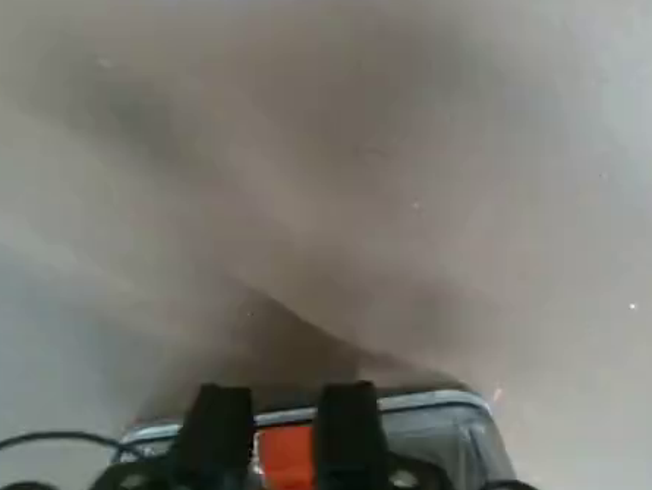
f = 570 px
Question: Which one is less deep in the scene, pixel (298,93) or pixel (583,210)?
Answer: pixel (298,93)

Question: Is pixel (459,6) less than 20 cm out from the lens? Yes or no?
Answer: yes

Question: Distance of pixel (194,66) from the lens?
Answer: 12.5 cm

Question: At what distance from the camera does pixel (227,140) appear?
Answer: 13.5 cm

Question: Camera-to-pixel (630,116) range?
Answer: 13.6 cm

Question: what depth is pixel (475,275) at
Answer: 16.2 cm

